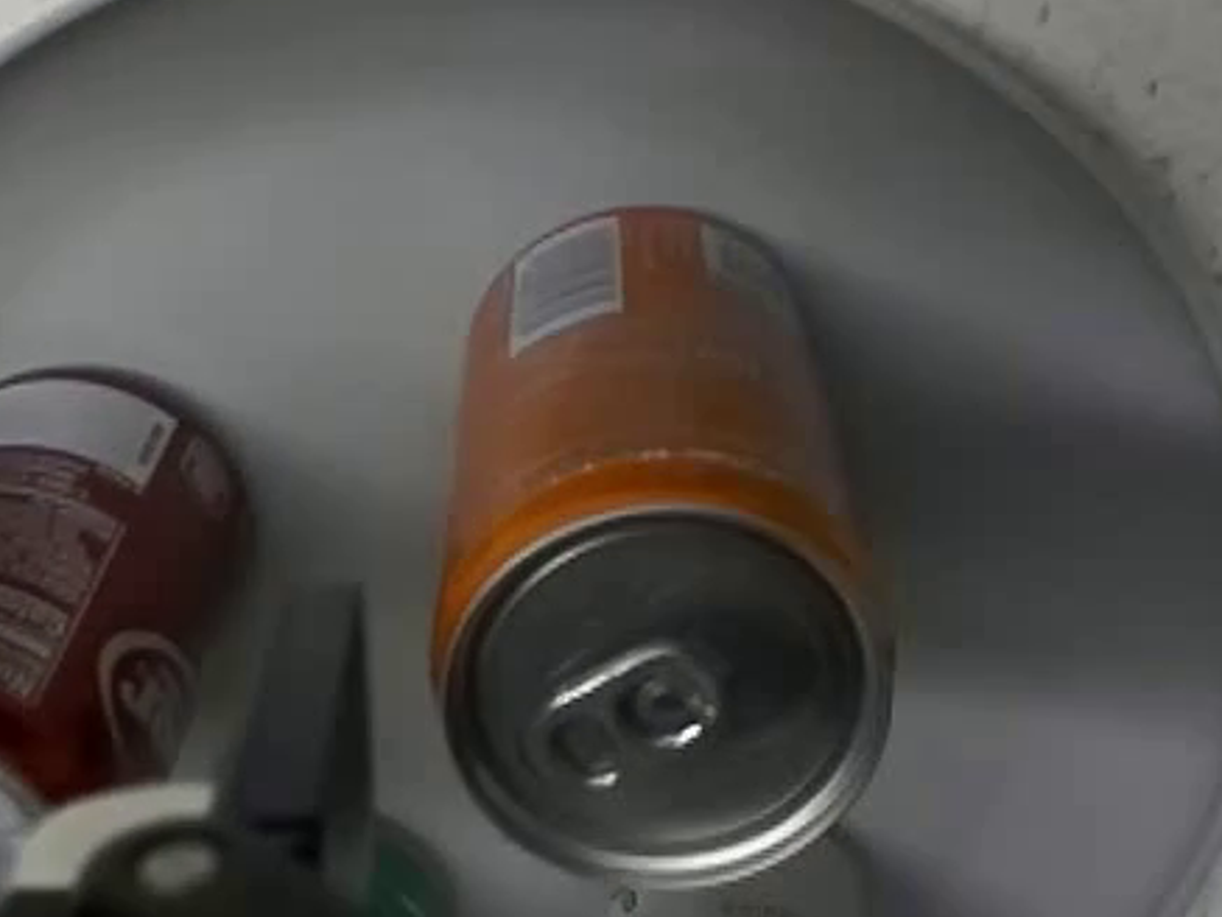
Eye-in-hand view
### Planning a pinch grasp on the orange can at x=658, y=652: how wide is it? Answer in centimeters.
5.0

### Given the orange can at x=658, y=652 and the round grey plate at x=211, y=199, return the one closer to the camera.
orange can

